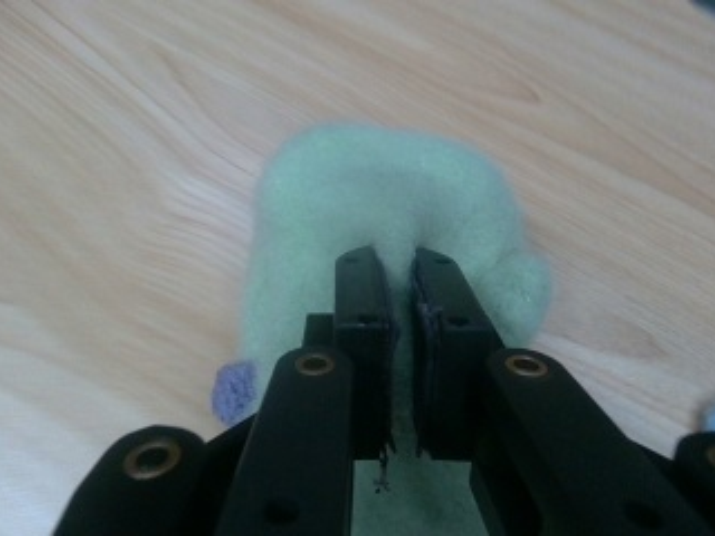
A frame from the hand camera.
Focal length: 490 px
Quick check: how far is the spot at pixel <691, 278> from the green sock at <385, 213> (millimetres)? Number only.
107

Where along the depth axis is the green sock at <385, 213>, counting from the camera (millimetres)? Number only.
97

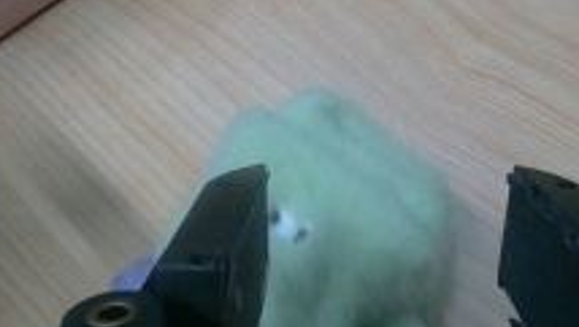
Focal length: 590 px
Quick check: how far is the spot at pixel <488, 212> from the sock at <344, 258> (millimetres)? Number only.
69

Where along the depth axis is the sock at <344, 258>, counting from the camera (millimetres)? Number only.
144

